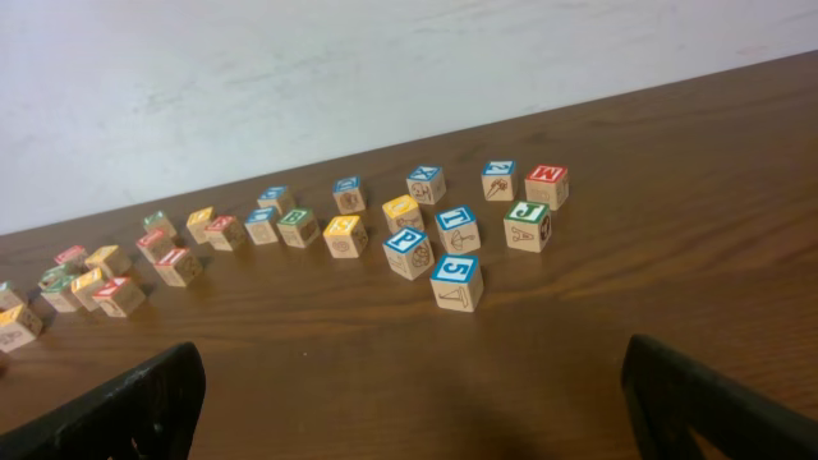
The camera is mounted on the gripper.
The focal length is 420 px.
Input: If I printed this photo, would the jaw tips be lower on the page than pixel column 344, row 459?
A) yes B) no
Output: B) no
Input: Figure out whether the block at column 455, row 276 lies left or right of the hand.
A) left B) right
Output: B) right
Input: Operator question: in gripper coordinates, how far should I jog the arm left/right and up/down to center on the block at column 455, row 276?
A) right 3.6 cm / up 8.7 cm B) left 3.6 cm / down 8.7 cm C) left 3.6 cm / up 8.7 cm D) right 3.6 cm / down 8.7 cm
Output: D) right 3.6 cm / down 8.7 cm
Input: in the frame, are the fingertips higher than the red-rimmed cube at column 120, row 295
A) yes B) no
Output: B) no
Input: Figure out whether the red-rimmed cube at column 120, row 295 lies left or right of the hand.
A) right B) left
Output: B) left
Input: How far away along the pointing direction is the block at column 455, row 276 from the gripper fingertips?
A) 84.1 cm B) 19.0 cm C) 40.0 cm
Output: B) 19.0 cm
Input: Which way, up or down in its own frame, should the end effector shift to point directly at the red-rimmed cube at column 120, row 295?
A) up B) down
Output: B) down
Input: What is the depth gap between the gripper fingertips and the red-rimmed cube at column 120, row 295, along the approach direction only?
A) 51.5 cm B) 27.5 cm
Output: B) 27.5 cm
